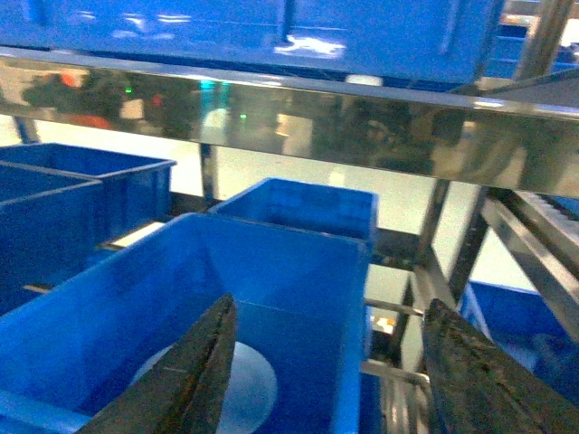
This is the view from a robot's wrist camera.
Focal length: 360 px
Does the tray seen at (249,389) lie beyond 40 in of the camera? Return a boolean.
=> False
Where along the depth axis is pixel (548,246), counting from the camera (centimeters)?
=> Around 64.3 cm.
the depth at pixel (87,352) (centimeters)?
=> Around 43.1 cm.
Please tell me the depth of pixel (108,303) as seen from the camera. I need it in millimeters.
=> Around 456 mm.
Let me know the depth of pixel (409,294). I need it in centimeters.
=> Around 96.6 cm.
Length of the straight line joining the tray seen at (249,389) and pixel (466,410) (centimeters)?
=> Around 46.1 cm.
